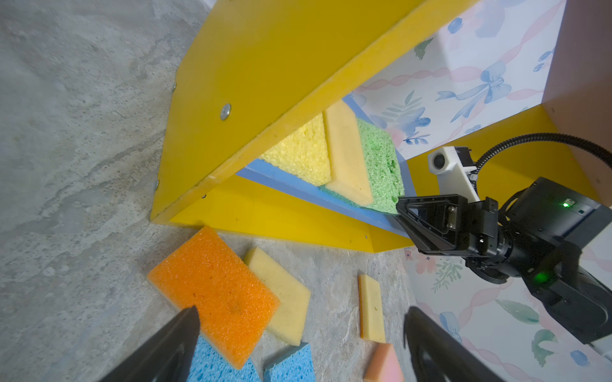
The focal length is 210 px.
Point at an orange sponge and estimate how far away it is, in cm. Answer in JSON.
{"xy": [202, 276], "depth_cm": 20.8}
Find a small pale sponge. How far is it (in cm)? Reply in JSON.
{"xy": [285, 325], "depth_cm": 27.3}
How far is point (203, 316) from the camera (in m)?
0.195
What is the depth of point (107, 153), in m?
0.202
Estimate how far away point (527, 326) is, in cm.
59.6
